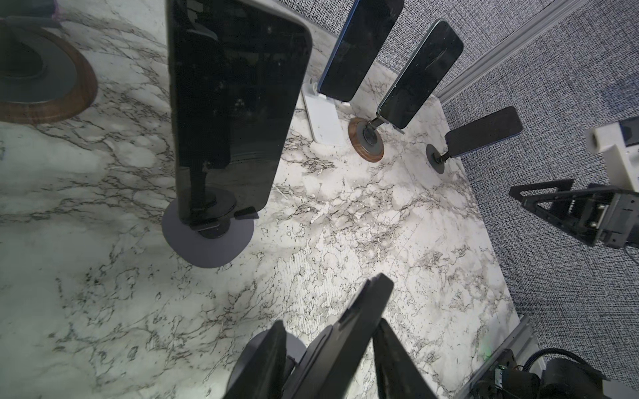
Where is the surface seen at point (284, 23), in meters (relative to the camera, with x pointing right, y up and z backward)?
(-0.023, 0.087, -0.115)

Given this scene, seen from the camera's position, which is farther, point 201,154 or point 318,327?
point 318,327

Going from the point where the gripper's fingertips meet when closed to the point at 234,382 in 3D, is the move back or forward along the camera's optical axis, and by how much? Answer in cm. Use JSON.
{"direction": "back", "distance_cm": 3.2}

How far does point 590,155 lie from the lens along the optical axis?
0.565 meters

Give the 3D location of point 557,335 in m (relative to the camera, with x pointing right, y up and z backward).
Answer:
(0.625, -0.335, -0.610)

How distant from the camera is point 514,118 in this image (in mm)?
494

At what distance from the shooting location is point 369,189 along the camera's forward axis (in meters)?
0.413

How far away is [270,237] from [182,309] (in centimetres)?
10.7

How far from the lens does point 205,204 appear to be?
0.172 meters

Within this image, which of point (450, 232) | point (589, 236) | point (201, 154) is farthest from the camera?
point (450, 232)

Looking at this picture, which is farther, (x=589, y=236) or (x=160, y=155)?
(x=589, y=236)

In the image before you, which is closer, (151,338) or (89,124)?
(151,338)

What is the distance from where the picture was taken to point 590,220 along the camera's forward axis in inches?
10.39

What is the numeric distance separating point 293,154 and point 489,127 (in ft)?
1.562

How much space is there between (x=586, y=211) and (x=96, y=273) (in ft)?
1.655

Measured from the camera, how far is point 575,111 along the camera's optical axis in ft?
1.927

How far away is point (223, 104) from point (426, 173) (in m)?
0.533

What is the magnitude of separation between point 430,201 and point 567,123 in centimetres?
45.3

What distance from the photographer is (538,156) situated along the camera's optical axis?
0.644 meters

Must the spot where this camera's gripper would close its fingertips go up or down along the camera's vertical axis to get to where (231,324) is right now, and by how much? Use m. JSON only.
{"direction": "down", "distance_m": 0.061}

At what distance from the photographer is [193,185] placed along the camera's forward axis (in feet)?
0.500

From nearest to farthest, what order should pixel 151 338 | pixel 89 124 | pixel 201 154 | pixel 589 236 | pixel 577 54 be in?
pixel 201 154, pixel 151 338, pixel 89 124, pixel 589 236, pixel 577 54

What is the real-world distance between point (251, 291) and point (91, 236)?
0.142 meters

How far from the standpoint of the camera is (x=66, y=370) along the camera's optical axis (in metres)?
0.157

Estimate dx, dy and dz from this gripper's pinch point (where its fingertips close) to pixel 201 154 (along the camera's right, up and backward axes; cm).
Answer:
(-7.9, 8.0, -4.5)

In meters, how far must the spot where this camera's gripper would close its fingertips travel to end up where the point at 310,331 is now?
0.196

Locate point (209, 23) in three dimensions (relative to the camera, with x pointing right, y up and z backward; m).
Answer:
(-0.053, 0.075, -0.098)
